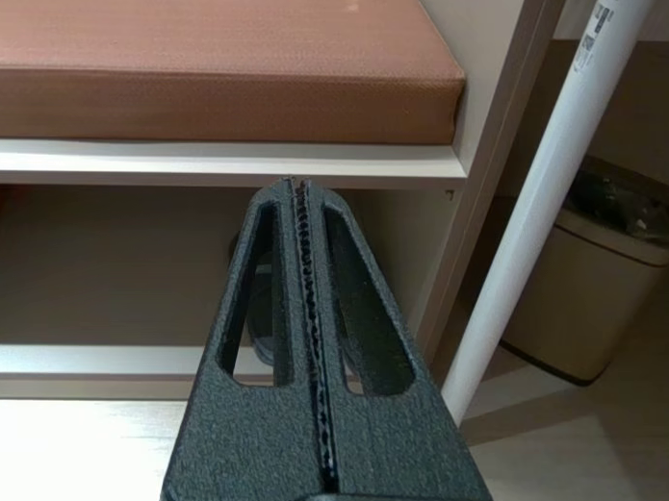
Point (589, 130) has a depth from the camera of 55.2 cm.
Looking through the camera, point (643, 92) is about 121.1 cm away.
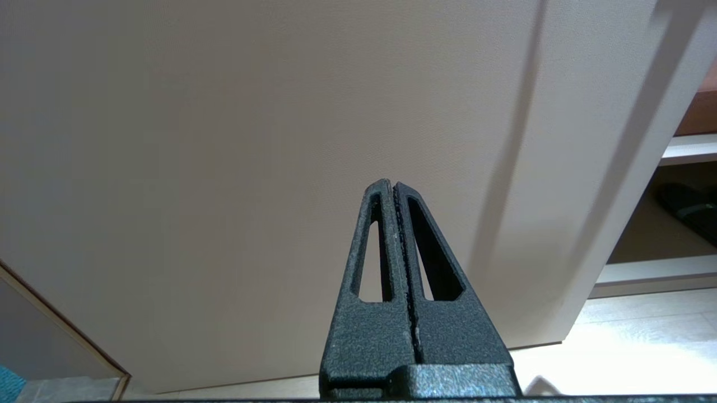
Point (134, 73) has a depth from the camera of 37.7 cm.
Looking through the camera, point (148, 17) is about 34.5 cm away.
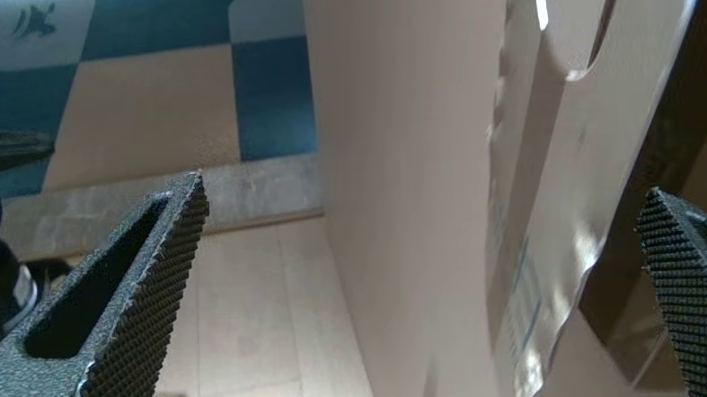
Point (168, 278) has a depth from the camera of 10.6 cm.
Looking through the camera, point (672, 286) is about 10.5 cm away.
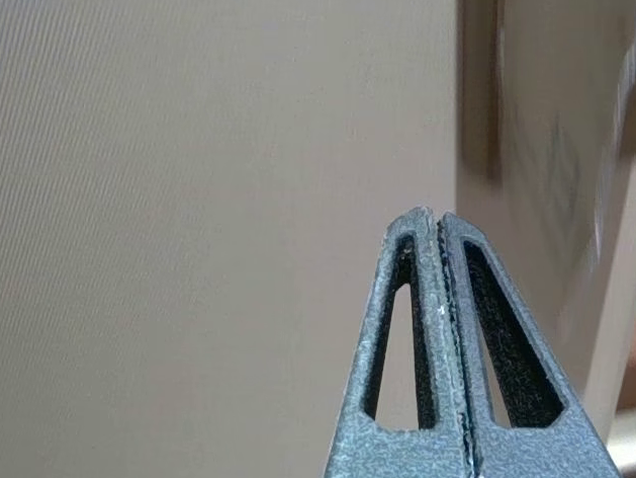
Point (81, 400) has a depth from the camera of 31.4 cm.
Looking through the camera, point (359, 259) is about 29.4 cm away.
